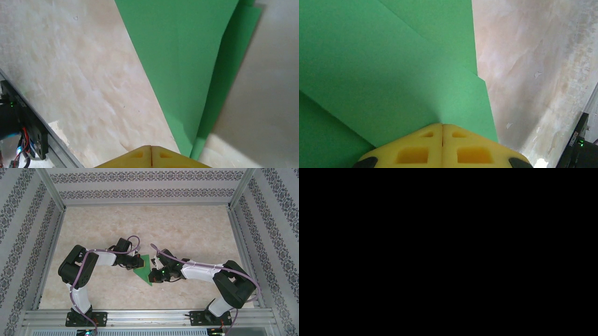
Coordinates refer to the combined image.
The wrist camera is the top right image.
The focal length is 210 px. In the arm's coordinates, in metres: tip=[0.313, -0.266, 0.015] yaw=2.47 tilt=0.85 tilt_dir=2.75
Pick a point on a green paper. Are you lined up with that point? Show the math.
Green paper: pixel (379, 50)
Going straight down, the gripper lands at: (438, 133)
Offset right in the image ≈ -0.029 m
Offset up in the image ≈ 0.042 m
Image right, in the arm's axes = (cos(yaw), sin(yaw)) = (cos(2.47), sin(2.47)) = (-0.783, 0.622)
Image up, in the arm's axes = (-sin(yaw), cos(yaw)) = (-0.622, -0.783)
Move = offset right × image right + offset up × image up = -0.029 × (-0.783, 0.622) + 0.042 × (-0.622, -0.783) = (-0.003, -0.051) m
Target = tip + move = (0.313, -0.266) + (-0.003, -0.051) = (0.310, -0.317) m
Distance to move = √((-0.003)² + (-0.051)²) = 0.051 m
Lined up (within 0.02 m)? 0.051 ≥ 0.02, so no
